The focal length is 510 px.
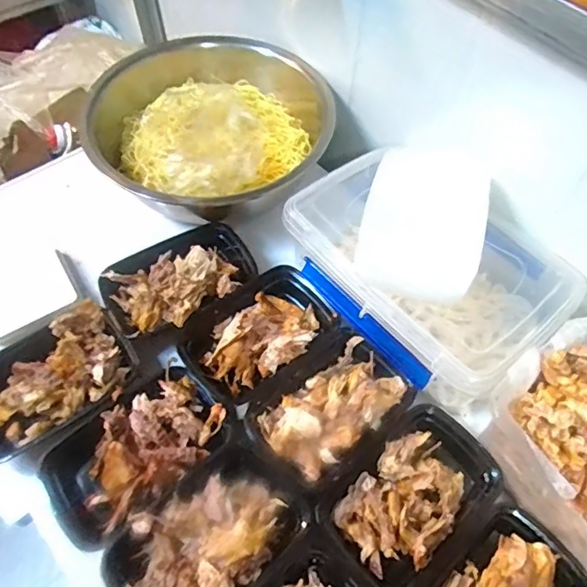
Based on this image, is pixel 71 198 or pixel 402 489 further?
pixel 71 198

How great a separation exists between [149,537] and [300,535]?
17.3 cm

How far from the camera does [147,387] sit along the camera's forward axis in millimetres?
678

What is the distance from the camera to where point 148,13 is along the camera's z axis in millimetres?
1316

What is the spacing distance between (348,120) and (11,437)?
71.2 cm

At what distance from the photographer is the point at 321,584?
0.580m

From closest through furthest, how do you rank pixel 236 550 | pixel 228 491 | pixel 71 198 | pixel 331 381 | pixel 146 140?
1. pixel 236 550
2. pixel 228 491
3. pixel 331 381
4. pixel 146 140
5. pixel 71 198

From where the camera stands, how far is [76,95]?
1180 millimetres

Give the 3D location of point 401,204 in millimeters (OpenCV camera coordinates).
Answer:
(134, -111, 629)

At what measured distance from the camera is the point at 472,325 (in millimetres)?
738

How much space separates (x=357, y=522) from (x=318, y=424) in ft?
0.405

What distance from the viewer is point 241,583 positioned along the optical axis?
55.6 cm

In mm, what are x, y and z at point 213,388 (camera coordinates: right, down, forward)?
(-108, 129, 704)

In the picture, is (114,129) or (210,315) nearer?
(210,315)

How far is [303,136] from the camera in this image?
3.013 ft

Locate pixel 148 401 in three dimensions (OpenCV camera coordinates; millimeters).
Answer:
(-182, 136, 658)

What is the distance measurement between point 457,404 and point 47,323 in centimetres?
56.9

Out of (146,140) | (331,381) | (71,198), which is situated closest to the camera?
(331,381)

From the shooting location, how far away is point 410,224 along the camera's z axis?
0.618 meters

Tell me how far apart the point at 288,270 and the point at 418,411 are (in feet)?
0.920

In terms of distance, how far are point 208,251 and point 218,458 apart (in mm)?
301

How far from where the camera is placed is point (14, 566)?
4.825 feet

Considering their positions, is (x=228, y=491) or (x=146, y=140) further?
(x=146, y=140)
